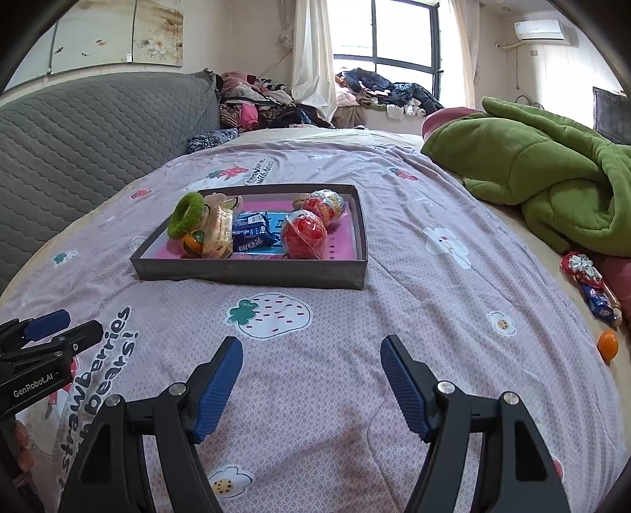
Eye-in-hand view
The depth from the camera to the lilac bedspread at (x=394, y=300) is 22.5 cm.
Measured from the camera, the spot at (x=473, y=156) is 50.1 cm away.
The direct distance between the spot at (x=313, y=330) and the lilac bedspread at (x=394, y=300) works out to 8.5 cm.
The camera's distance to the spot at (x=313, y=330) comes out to 20.1 cm.
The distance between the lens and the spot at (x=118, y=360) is 16.6 cm.
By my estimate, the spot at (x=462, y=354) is 16.3 cm from the camera.
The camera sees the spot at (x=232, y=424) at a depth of 13.0 cm.
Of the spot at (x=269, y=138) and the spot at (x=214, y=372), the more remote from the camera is the spot at (x=269, y=138).
